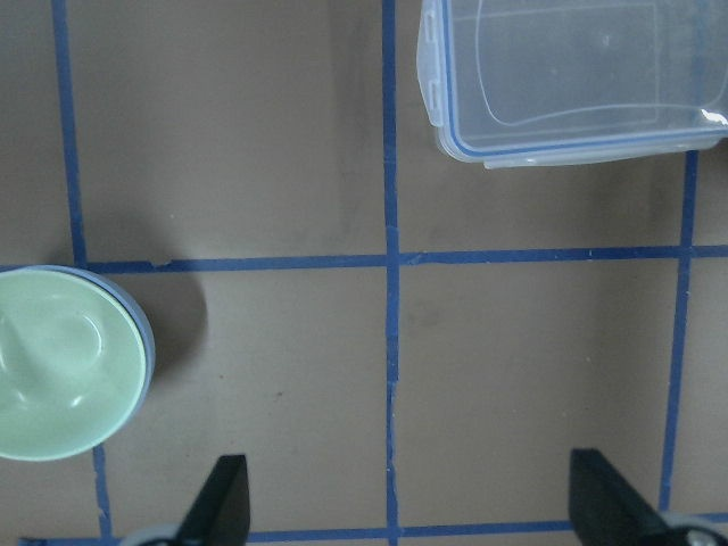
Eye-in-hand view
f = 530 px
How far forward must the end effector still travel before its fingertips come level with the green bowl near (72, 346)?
The approach-axis offset between the TCP and the green bowl near (72, 346) is 25.5 centimeters.
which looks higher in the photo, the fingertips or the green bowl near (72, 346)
In the photo, the green bowl near (72, 346) appears higher than the fingertips.
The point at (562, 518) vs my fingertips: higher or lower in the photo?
In the photo, the point at (562, 518) appears lower than the fingertips.
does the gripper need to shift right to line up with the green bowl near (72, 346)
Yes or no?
No.
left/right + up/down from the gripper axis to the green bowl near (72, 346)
The alignment correction needed for the green bowl near (72, 346) in the gripper's frame is 24.6 centimeters left and 2.9 centimeters down.
